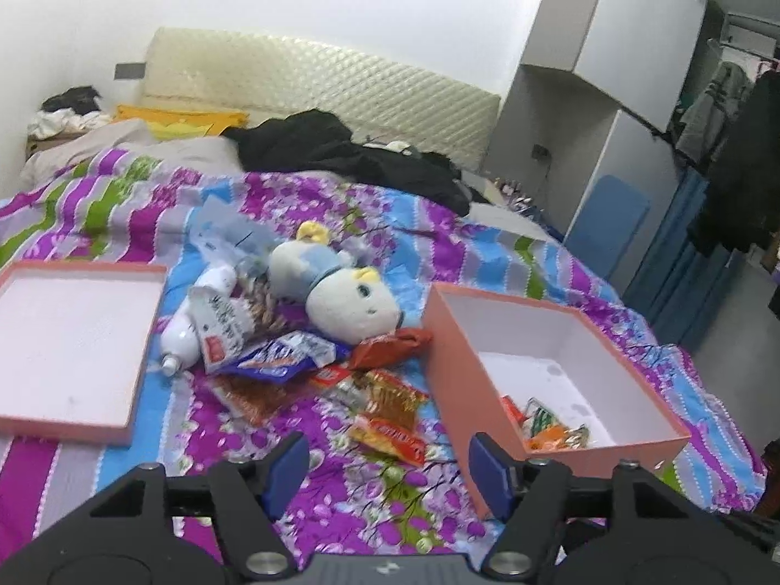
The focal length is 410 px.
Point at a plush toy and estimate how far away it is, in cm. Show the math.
Location: (349, 303)
Edges: (309, 319), (353, 266)
Span in pixels = sqrt((353 - 309)^2 + (319 - 266)^2) = 69 px
True span: about 10.1 cm
Distance = focal length * true span / span in pixels = 410 * 10.1 / 69 = 60.0 cm
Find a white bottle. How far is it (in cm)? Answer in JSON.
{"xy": [178, 343], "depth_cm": 45.5}
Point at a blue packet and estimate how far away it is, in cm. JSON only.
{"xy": [276, 360], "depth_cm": 48.8}
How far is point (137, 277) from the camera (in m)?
0.58
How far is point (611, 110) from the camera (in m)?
1.65
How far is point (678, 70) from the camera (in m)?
1.43
